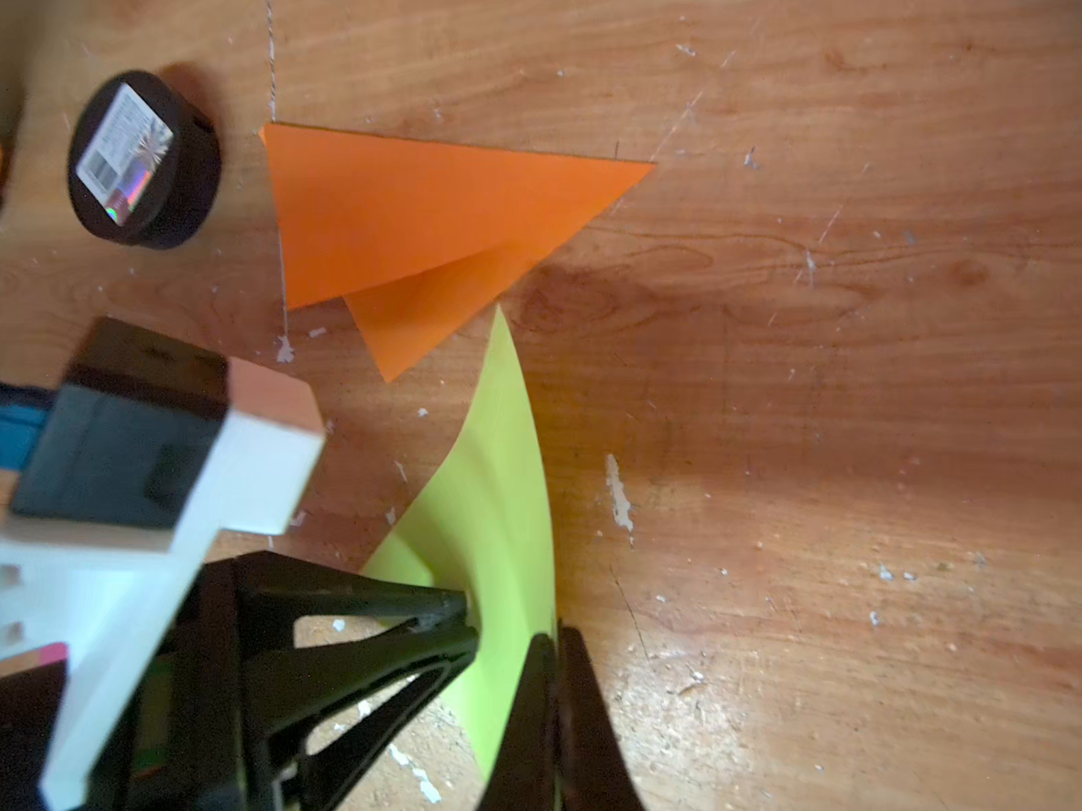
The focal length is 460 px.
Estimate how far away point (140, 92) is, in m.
0.234
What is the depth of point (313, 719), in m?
0.133
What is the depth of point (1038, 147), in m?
0.150
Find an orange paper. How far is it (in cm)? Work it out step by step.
Pixel: (413, 226)
Edge pixels: (436, 344), (457, 145)
Apparent span = √((457 − 436)² + (344 − 145)²) = 200 px
Actual span ≈ 8.5 cm
Depth = focal length × actual span ÷ apparent span = 460 × 8.5 ÷ 200 = 19.6 cm
